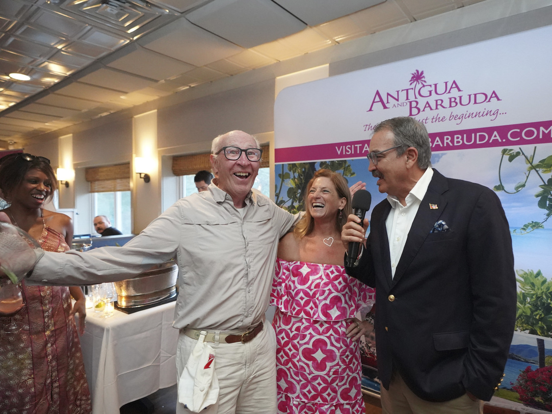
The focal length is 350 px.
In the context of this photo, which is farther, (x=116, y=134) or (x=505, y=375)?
(x=116, y=134)

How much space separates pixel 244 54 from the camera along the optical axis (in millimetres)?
4555

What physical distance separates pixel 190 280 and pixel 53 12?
3.39m

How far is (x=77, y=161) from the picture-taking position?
9270 mm

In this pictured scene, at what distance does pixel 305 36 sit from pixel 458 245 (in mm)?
3455

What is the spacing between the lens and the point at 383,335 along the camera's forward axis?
1511 millimetres

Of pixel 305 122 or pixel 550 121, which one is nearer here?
pixel 550 121

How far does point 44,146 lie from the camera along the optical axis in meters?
10.7

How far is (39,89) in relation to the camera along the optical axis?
6257mm

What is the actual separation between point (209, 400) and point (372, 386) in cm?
198

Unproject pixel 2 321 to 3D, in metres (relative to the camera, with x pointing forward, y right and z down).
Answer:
(2.01, -1.45, 0.61)

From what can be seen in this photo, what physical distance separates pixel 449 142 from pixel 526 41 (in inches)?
30.3

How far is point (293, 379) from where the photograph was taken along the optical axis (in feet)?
6.48

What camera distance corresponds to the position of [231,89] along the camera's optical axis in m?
5.48

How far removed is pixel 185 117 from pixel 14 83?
257 cm

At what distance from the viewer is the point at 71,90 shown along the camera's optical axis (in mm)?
6088

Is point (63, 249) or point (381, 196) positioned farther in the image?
point (381, 196)

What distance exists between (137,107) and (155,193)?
5.80ft

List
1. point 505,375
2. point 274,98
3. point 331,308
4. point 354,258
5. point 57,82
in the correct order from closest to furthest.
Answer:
point 354,258, point 331,308, point 505,375, point 274,98, point 57,82

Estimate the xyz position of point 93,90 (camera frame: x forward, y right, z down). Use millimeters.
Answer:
(6050, -2978, -1922)

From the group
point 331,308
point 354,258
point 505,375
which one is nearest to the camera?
point 354,258

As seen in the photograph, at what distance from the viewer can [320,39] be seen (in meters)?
4.07

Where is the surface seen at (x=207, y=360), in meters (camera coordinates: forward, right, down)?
(1.60, -0.30, 0.69)
